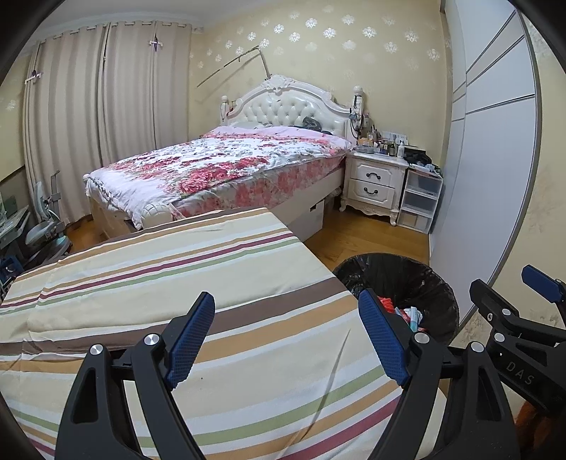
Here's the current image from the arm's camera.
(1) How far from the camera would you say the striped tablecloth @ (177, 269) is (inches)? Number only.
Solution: 11.9
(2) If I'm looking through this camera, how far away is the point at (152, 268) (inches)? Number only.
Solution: 11.8
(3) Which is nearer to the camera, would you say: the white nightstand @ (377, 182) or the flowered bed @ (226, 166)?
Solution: flowered bed
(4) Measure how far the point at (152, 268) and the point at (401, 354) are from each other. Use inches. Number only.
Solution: 13.8
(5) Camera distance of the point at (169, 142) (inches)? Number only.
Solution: 101.4
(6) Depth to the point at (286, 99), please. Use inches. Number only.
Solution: 80.7
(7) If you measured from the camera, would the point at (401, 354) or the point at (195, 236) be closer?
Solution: point at (401, 354)
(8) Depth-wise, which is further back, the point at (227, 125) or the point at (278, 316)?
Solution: point at (227, 125)
